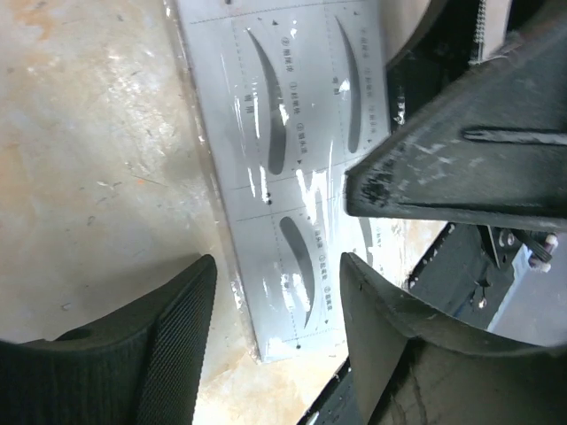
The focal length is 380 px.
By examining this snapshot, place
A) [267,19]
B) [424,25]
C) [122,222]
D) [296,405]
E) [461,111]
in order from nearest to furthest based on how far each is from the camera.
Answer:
[461,111] < [122,222] < [267,19] < [424,25] < [296,405]

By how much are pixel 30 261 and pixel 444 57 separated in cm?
17.8

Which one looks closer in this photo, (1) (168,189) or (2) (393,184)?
(2) (393,184)

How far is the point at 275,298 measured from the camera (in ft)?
0.578

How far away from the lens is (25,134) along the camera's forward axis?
107 millimetres

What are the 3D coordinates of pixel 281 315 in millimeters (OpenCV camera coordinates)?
(-1, 48, 180)

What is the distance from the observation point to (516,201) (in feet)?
0.360

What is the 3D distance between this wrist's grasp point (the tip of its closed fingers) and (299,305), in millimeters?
45

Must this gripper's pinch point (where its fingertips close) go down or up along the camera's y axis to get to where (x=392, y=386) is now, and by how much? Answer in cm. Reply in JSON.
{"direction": "down", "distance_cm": 1.8}

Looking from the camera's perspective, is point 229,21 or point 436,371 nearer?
point 436,371

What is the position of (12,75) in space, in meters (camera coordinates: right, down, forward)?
(-0.075, -0.038, 0.103)

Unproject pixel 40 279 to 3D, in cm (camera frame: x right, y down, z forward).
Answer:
(-7.5, 2.1, 11.5)

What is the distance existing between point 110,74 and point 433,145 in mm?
99

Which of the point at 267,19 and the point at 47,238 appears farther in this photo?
the point at 267,19

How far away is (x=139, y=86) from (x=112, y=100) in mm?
10

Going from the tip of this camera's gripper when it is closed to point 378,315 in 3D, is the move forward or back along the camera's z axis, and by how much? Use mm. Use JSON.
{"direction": "back", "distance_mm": 58}

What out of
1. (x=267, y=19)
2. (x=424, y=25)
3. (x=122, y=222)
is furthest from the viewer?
(x=424, y=25)

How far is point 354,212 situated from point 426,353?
0.049m

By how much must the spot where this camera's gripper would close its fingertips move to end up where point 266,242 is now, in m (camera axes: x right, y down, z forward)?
(-0.005, -0.006, 0.018)

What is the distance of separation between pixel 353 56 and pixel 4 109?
13.0 centimetres

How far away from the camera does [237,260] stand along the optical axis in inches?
6.31

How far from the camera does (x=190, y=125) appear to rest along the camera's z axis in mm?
138

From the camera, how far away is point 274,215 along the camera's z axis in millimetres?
167

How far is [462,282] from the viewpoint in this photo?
0.932 ft

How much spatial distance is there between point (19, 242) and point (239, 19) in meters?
0.107

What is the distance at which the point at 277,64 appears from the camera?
0.508 feet

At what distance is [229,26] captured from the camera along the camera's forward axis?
0.464 feet
